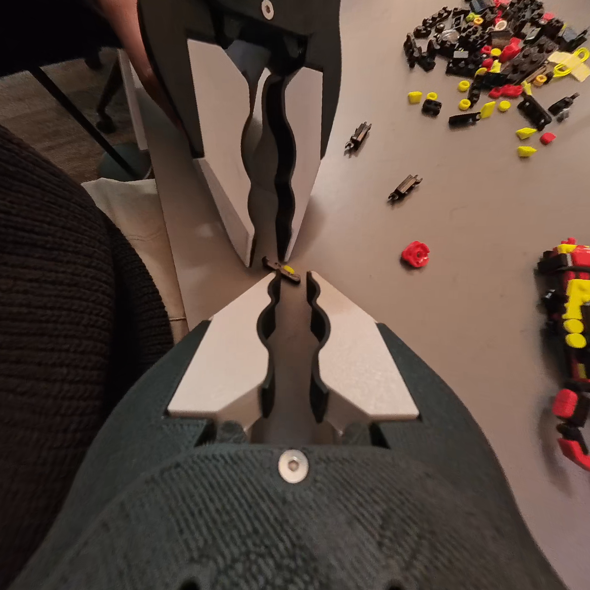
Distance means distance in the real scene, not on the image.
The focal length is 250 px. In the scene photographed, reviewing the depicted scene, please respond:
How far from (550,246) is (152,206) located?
327mm

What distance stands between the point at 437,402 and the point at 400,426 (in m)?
0.014

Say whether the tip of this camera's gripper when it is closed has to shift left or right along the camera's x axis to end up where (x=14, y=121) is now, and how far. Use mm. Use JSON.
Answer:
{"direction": "left", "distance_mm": 1232}

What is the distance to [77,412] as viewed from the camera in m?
0.109

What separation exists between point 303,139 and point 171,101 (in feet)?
0.212

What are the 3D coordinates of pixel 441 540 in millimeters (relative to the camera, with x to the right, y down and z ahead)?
(24, 41, 41)

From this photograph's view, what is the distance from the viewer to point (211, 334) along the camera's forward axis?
8.8 centimetres

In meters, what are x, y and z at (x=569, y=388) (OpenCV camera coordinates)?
(0.151, 0.052, 0.136)

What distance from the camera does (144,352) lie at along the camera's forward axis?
0.526 ft

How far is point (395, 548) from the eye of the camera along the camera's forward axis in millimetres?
40

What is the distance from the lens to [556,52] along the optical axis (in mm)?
211

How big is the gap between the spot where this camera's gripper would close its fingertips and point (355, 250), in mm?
49

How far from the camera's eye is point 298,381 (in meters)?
0.152

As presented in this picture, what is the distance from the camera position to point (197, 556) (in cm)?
3.9

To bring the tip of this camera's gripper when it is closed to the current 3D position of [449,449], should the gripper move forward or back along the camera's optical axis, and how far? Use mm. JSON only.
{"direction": "back", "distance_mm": 96}

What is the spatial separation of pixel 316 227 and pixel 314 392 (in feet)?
0.418

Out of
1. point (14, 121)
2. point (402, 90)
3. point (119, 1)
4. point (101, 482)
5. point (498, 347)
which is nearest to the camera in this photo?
point (101, 482)

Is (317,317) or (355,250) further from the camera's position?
(355,250)

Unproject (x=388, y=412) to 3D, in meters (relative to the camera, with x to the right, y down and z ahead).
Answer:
(0.024, 0.030, 0.064)

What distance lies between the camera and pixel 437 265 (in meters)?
0.169

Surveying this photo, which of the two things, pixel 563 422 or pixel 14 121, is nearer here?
pixel 563 422

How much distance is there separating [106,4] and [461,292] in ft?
0.803

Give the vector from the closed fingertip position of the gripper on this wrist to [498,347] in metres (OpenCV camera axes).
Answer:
(0.127, 0.047, 0.002)

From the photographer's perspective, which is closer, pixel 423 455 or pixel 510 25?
pixel 423 455

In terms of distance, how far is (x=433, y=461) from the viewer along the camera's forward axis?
0.177 ft

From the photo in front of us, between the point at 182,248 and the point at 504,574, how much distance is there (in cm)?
19.0

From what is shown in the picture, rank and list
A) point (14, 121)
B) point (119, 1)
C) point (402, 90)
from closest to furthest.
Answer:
point (119, 1)
point (402, 90)
point (14, 121)
